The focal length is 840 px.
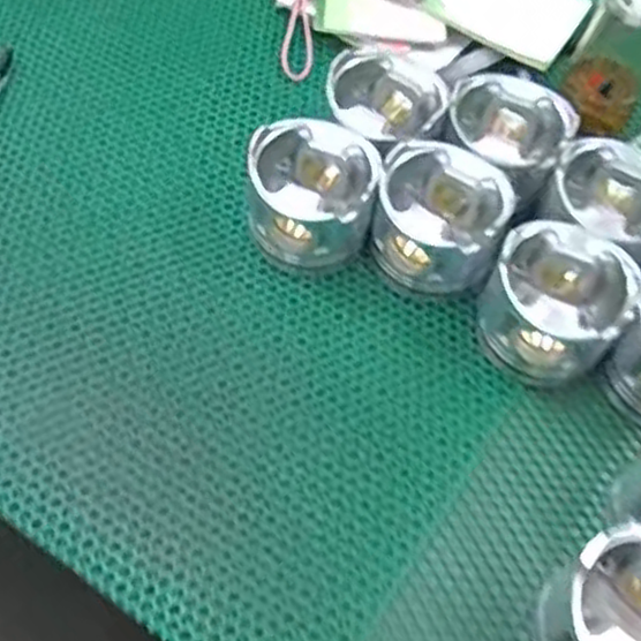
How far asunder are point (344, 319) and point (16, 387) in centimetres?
28.2

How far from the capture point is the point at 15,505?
25.01 inches

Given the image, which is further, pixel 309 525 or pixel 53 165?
pixel 53 165

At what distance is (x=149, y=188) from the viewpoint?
797 mm

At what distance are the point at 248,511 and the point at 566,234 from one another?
34.0cm

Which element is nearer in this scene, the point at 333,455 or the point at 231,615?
the point at 231,615

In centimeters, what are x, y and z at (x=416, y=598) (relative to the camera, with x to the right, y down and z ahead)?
(7.2, 20.7, 62.6)

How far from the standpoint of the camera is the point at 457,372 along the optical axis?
72.5cm

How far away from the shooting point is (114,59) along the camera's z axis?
0.90m

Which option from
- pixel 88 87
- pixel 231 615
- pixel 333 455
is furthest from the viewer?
pixel 88 87

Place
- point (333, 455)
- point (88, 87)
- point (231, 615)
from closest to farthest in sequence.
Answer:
point (231, 615), point (333, 455), point (88, 87)

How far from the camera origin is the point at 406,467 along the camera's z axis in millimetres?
672

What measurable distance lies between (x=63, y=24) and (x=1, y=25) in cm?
6.8

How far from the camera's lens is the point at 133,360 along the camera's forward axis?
0.71m

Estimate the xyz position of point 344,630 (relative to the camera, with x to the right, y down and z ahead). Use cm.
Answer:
(1.7, 22.4, 60.8)

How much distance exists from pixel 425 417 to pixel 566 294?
16.4cm

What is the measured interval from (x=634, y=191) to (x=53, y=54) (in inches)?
23.80

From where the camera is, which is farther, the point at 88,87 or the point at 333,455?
the point at 88,87

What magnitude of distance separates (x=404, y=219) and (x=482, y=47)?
12.47 inches

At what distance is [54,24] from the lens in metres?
0.91

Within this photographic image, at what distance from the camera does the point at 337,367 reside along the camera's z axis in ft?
2.35

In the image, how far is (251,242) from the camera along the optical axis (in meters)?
0.78

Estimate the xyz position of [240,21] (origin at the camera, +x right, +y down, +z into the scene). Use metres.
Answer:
(-0.088, -0.327, 0.923)
